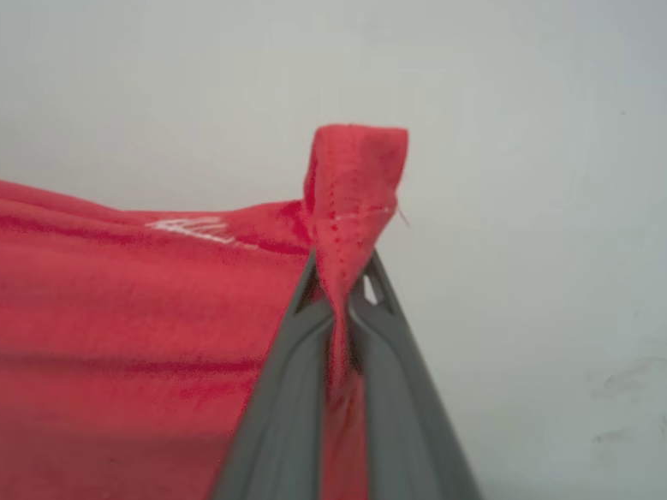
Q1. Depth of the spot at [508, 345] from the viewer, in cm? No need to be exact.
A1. I'd estimate 46 cm.

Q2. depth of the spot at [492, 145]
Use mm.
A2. About 378 mm from the camera.

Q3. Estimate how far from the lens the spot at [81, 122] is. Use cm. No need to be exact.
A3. Somewhere near 41 cm.

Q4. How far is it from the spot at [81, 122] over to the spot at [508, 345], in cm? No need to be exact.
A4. Around 50 cm.

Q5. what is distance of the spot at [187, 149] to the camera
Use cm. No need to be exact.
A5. Close to 40 cm.

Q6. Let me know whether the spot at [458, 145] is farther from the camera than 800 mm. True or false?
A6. false

